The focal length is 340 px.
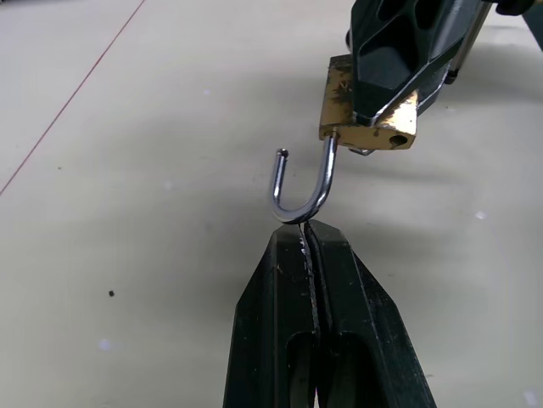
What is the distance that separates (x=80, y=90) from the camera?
10.22 inches

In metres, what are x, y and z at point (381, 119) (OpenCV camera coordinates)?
(0.026, -0.020, 0.079)

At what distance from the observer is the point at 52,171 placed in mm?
214

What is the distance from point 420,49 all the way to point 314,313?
0.208ft

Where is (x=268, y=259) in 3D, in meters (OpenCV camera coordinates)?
(-0.001, 0.012, 0.075)

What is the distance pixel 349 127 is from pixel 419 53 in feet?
0.074

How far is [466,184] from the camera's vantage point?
203 millimetres

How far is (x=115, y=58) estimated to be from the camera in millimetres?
284

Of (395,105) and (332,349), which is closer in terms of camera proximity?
(332,349)

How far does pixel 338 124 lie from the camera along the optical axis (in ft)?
0.276

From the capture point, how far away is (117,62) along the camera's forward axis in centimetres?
28.1

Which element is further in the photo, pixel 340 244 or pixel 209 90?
pixel 209 90

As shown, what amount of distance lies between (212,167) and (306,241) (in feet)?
0.452

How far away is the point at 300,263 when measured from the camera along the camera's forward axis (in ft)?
0.235

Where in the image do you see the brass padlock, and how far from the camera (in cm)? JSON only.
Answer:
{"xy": [360, 135], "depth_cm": 8.5}

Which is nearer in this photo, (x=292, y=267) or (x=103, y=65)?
(x=292, y=267)

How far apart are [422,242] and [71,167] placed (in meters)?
0.218

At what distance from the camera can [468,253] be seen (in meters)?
0.177
